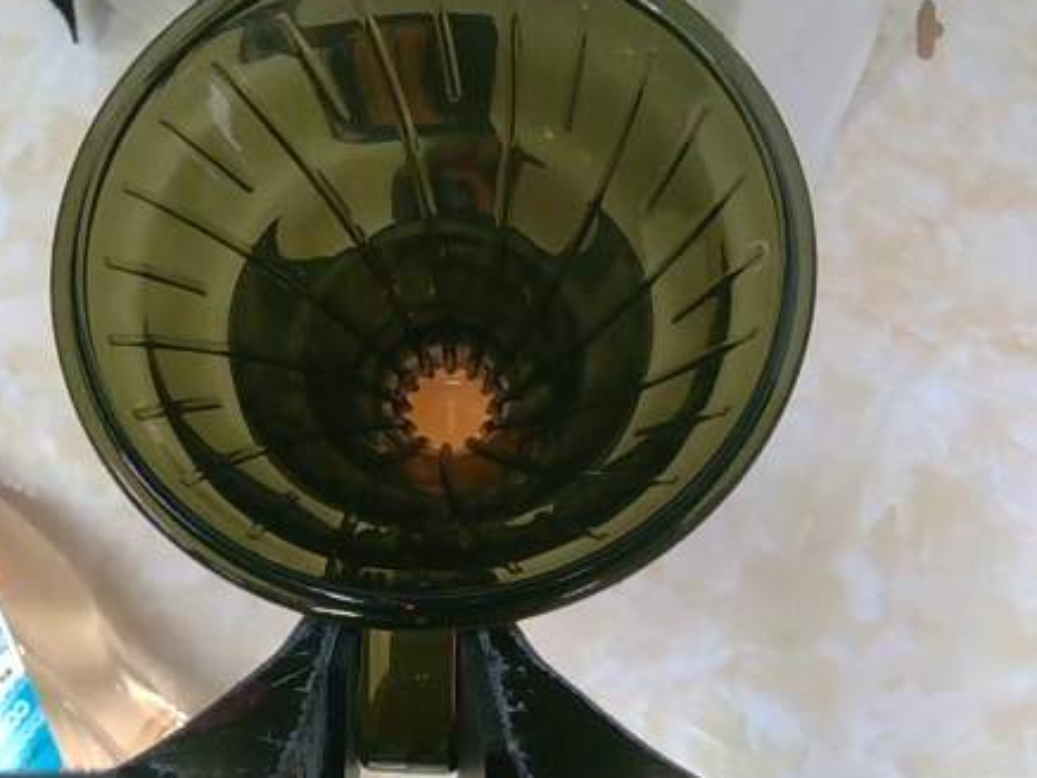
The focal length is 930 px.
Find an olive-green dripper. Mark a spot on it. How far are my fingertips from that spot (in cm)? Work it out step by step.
Where the fingertips would meet: at (415, 599), depth ≈ 14.9 cm
Olive-green dripper: at (435, 245), depth ≈ 16.6 cm
Ahead = object depth − fingertip depth = 16.6 − 14.9 = 1.7 cm
Right of the fingertips ≈ 0.3 cm
Down from the fingertips ≈ -6.1 cm
Total distance = √(ahead² + right² + down²) = √(1.7² + 0.3² + (-6.1)²) = 6.3 cm
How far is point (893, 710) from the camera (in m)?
0.314
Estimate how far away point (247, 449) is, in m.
0.146
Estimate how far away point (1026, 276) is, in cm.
33.8
